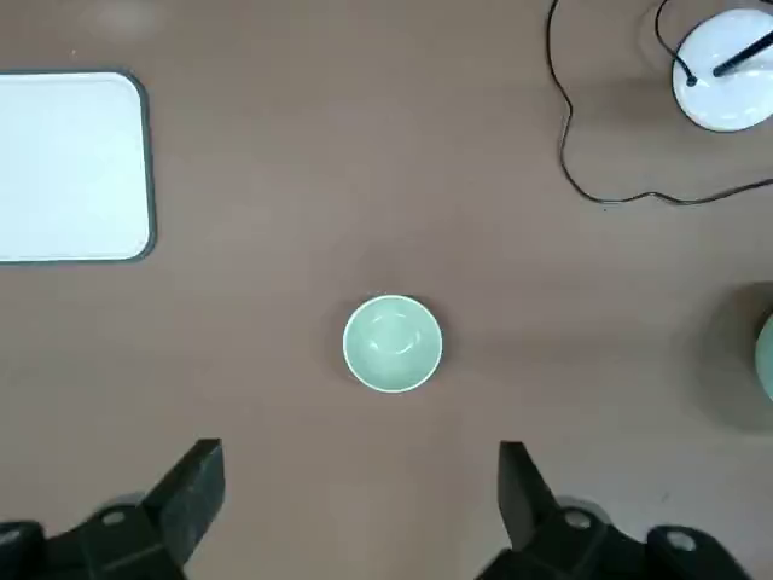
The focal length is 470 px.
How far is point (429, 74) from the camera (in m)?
0.59
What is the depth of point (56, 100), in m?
0.61
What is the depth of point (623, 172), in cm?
58.8
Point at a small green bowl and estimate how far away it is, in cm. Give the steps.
Pixel: (393, 344)
Opposite edges: (342, 344), (442, 344)
Size in the image = 442 - 342 = 100 px
Real size ≈ 12.5 cm
Distance from the camera = focal length * real size / size in the image = 470 * 12.5 / 100 = 58.8 cm
